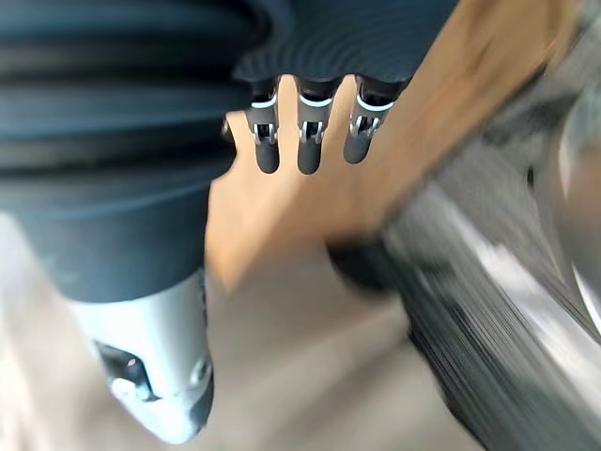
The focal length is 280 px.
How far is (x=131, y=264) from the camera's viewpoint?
2.54 inches

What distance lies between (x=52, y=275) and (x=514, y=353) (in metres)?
0.654

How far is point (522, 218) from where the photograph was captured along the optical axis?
0.493 meters

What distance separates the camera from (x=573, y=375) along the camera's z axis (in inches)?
17.57

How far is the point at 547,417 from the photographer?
0.466 meters

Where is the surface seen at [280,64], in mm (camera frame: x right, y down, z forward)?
(-3, -39, 64)

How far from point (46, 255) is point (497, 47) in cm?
41.2

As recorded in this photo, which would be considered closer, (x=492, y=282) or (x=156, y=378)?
(x=156, y=378)

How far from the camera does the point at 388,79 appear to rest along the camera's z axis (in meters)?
0.079

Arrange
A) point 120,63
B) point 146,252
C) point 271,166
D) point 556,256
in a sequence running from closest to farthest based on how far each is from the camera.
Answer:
1. point 120,63
2. point 146,252
3. point 271,166
4. point 556,256

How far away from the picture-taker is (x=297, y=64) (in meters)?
0.066

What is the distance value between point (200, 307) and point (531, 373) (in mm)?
628

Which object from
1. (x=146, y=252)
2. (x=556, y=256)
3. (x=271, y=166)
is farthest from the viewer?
(x=556, y=256)

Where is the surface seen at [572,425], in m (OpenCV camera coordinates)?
(0.454, 0.306, 0.444)

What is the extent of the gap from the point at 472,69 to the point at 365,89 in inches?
11.32

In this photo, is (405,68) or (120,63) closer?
(120,63)

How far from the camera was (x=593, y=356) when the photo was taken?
43.0 centimetres

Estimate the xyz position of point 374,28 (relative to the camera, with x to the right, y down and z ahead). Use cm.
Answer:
(1.8, -4.5, 6.1)

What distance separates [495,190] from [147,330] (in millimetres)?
618

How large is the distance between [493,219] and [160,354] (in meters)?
0.607

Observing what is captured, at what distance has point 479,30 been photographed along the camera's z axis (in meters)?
0.260

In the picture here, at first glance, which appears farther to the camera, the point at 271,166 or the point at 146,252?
the point at 271,166

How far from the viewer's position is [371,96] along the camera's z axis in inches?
4.71
